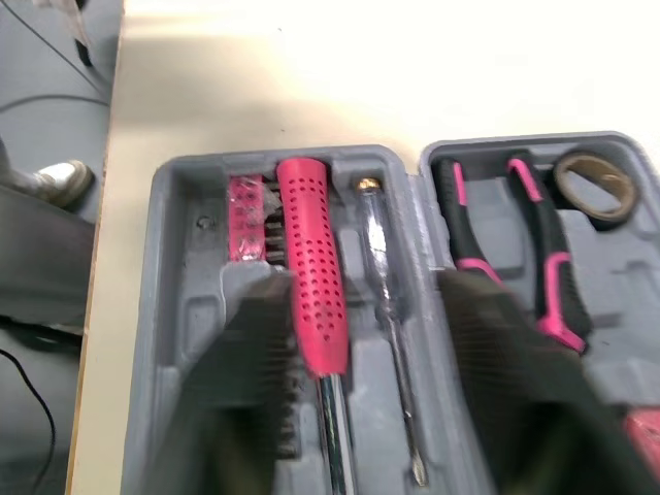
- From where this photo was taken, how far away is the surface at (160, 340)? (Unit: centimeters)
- Approximately 16.3 centimeters
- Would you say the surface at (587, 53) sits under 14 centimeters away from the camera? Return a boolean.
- False
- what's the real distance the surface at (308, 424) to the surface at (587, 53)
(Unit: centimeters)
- Approximately 29.5 centimeters
